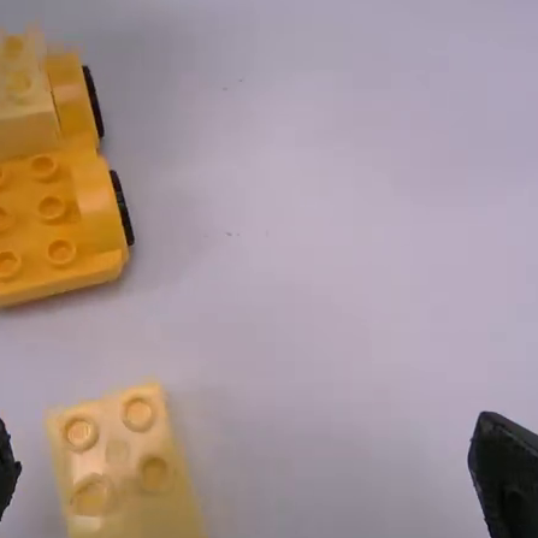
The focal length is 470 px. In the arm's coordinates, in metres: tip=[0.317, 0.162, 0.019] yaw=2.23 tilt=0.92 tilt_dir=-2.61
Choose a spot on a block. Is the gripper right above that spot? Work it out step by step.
Block: at (125, 494)
Where the gripper would land: (214, 463)
Gap right in the image: about -0.025 m
Gap up in the image: about -0.009 m
Image right, in the arm's axes = (cos(yaw), sin(yaw)) = (cos(2.23), sin(2.23)) = (-0.612, 0.790)
Image up, in the arm's axes = (-sin(yaw), cos(yaw)) = (-0.790, -0.612)
Move = gap right * image right + gap up * image up = -0.025 * (-0.612, 0.790) + (-0.009) * (-0.790, -0.612) = (0.022, -0.014) m
Goal = tip + move = (0.317, 0.162) + (0.022, -0.014) = (0.339, 0.148) m
Distance to move = sqrt(0.022^2 + (-0.014)^2) = 0.026 m
Lined up (within 0.02 m)? 0.026 >= 0.02, so no
